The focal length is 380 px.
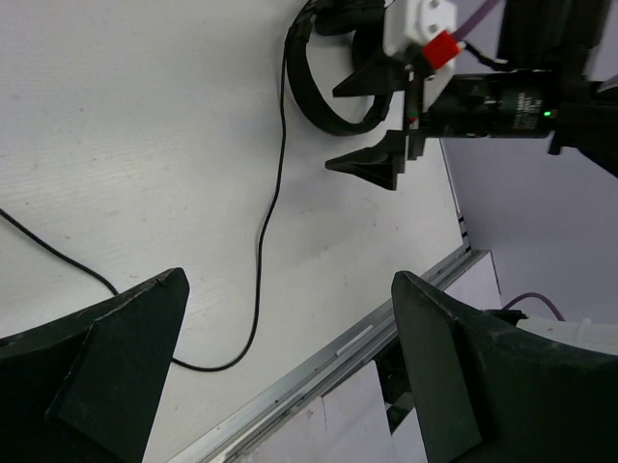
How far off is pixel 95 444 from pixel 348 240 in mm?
412

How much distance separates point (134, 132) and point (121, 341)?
10.49 inches

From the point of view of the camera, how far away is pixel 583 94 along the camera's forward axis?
0.279m

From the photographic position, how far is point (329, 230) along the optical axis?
46.1cm

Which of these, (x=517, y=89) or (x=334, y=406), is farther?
(x=334, y=406)

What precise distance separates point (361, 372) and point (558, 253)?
0.436 m

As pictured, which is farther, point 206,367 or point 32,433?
point 206,367

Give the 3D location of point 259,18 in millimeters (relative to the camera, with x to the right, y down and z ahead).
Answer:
(-47, -239, 416)

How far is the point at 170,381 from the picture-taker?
321 millimetres

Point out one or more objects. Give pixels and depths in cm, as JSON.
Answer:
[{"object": "headband", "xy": [319, 96], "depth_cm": 41.6}]

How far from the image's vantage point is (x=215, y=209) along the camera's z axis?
0.362m

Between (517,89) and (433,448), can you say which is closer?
(433,448)

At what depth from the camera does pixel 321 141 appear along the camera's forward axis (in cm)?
46.3

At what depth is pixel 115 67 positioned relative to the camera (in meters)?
0.312

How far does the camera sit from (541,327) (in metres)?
0.420

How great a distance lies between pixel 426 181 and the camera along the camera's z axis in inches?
24.27

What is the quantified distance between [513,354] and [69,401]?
3.37 inches

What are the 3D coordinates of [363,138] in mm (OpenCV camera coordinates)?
(85, -132, 518)
